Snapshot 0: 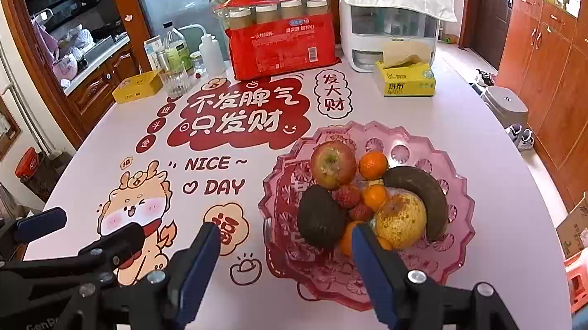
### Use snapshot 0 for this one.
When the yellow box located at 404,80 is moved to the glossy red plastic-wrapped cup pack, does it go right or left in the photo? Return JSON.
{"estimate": "left"}

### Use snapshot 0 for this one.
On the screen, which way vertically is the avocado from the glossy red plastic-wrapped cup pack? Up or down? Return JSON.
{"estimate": "down"}

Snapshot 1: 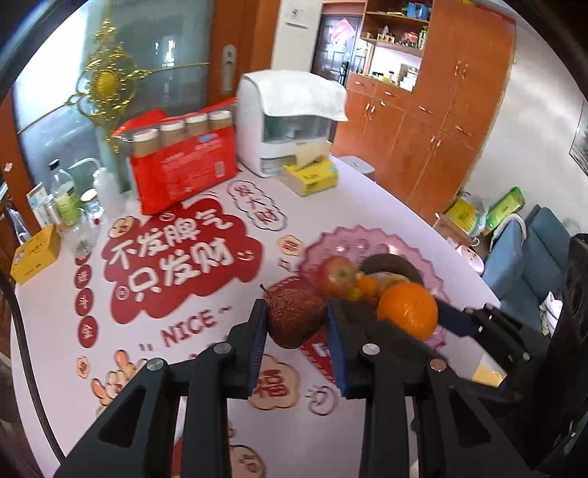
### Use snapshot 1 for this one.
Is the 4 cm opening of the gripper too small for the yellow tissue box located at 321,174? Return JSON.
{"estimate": true}

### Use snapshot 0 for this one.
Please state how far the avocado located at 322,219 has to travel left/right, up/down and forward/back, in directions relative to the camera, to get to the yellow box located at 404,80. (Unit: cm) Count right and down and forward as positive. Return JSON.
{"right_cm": 22.3, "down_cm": -24.5, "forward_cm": 21.6}

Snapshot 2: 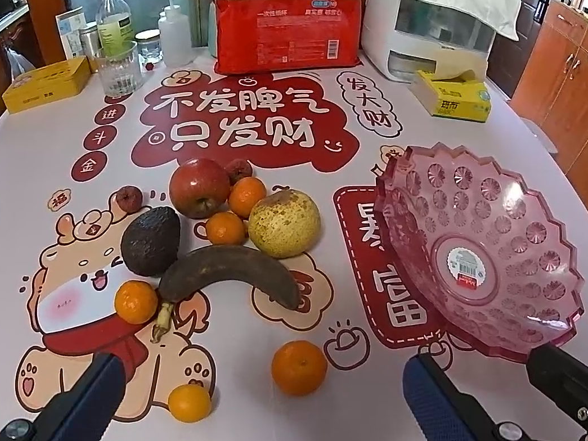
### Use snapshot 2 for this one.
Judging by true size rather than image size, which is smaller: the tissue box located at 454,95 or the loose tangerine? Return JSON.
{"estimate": "loose tangerine"}

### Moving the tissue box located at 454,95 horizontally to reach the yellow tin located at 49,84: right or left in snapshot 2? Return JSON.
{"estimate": "left"}

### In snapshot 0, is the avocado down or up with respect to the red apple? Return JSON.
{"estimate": "down"}

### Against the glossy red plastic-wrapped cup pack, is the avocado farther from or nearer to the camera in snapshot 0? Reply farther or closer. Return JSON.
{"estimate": "closer"}

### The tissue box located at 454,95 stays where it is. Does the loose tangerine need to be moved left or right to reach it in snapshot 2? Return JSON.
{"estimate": "right"}

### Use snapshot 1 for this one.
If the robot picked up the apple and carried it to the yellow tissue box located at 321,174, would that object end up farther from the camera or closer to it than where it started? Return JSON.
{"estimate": "farther"}

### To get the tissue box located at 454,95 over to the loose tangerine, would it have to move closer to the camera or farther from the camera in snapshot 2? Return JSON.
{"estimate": "closer"}

